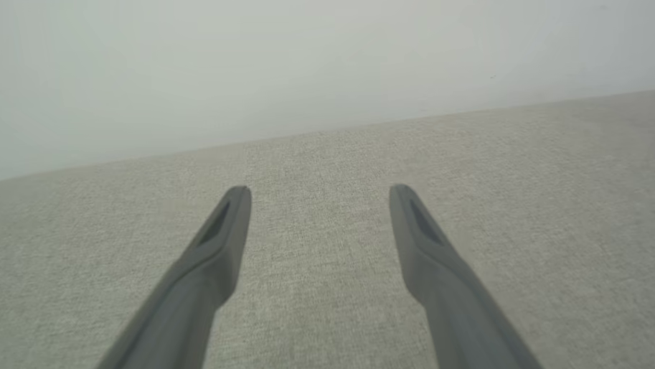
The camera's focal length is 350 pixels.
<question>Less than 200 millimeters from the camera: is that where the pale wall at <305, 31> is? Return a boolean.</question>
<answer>false</answer>
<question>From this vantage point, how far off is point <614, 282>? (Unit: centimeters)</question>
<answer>17.2 centimeters</answer>
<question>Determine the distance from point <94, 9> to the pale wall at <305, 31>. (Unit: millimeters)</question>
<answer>254 millimeters</answer>
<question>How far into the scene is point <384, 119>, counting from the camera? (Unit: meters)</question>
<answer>0.536 meters</answer>
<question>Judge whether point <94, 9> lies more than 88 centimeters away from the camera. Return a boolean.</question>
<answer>false</answer>
